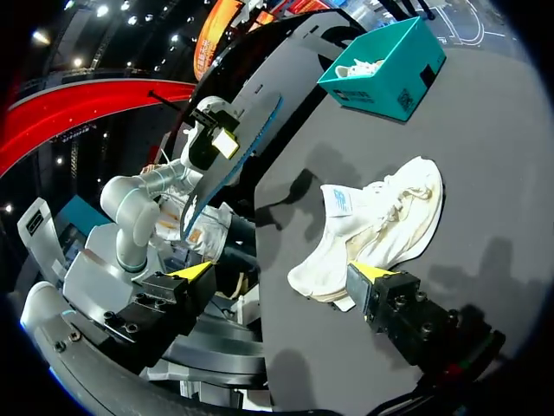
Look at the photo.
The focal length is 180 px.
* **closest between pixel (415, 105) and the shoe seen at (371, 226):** The shoe seen at (371, 226)
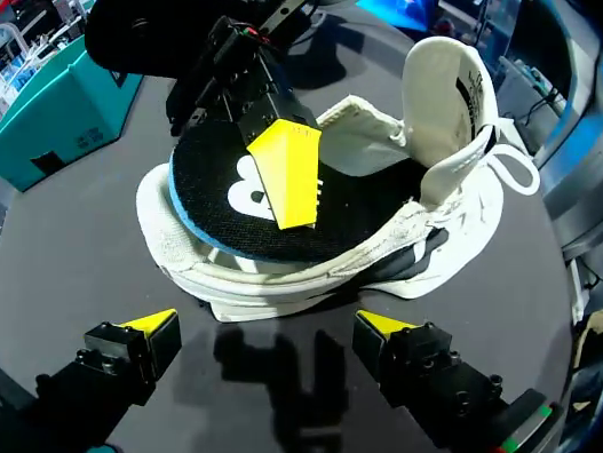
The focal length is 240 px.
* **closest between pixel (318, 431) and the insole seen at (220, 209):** The insole seen at (220, 209)
